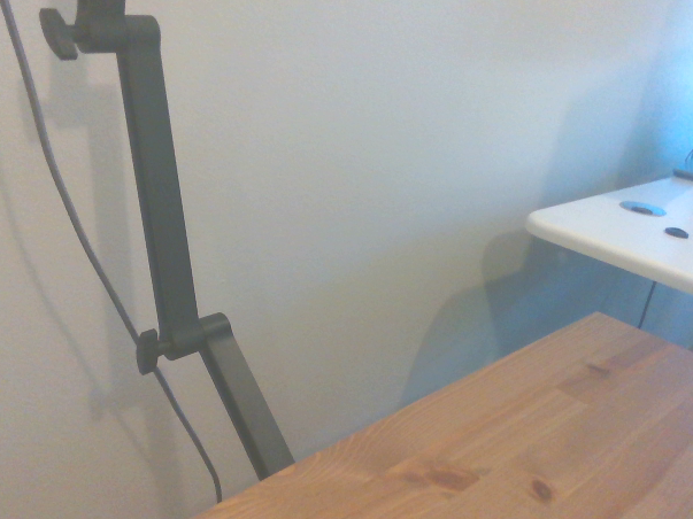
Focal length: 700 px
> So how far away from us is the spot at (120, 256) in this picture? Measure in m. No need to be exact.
0.65 m
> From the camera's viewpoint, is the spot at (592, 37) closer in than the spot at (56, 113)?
Nope
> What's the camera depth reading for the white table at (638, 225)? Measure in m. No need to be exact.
1.02 m
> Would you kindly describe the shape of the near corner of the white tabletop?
The near corner of the white tabletop is smoothly rounded.
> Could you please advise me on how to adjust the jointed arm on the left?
Support the arm with one hand while gently loosening the knob at its joint, then tighten the knob again once it is in position.
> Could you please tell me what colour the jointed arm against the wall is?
Dark grey or black
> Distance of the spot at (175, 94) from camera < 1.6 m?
Yep
